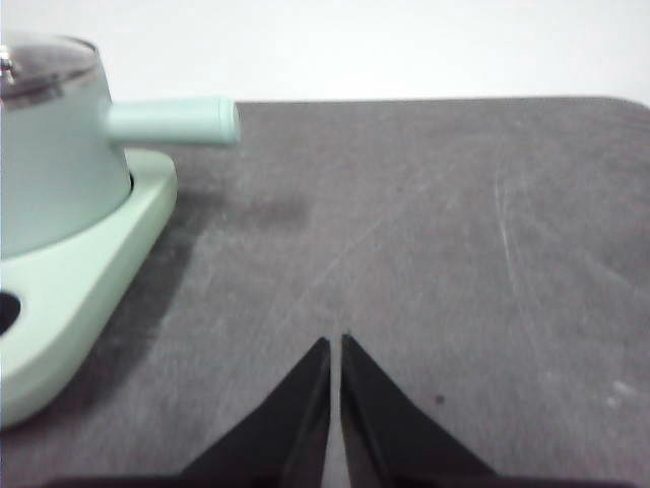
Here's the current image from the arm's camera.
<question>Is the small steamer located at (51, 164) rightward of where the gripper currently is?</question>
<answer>no</answer>
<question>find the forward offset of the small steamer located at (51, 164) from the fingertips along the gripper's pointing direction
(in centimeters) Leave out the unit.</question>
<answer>15.3</answer>
